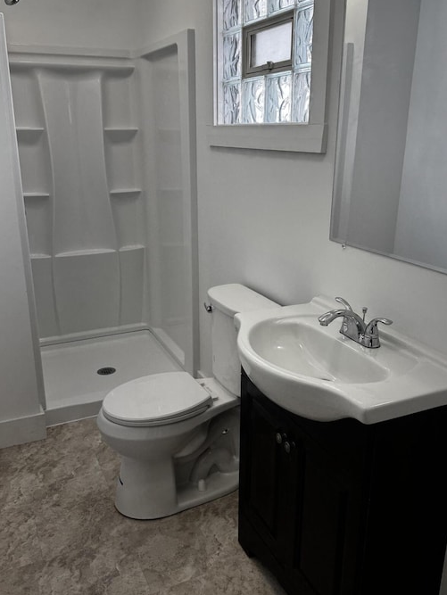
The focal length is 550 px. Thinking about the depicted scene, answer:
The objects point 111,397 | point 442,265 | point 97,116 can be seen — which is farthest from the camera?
point 97,116

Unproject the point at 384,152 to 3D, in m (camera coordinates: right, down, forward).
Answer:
(0.46, -0.41, 1.56)

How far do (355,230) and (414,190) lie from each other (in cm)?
26

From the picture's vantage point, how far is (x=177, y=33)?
2.67 m

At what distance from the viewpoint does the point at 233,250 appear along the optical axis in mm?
2500

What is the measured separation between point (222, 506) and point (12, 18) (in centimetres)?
289

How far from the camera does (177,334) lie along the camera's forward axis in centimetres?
346

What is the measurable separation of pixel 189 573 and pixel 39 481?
848 millimetres

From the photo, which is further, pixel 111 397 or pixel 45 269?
pixel 45 269

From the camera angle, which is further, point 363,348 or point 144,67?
point 144,67

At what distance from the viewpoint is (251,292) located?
2273 mm

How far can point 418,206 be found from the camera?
4.80 ft

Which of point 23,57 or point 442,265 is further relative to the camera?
point 23,57

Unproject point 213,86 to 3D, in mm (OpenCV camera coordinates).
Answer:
(-44, -947, 2436)

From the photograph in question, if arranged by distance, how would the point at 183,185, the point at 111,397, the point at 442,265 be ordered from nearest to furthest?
1. the point at 442,265
2. the point at 111,397
3. the point at 183,185

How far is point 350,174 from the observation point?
1.69 metres

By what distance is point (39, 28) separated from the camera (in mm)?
3206

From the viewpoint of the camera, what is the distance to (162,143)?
10.7ft

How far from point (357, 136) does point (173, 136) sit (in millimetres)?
1647

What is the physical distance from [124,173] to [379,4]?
2477mm

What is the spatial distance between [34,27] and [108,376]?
2.10 metres

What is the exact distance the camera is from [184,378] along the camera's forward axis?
90.0 inches

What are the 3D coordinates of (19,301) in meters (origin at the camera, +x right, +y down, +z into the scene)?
(-0.93, 0.02, 2.50)
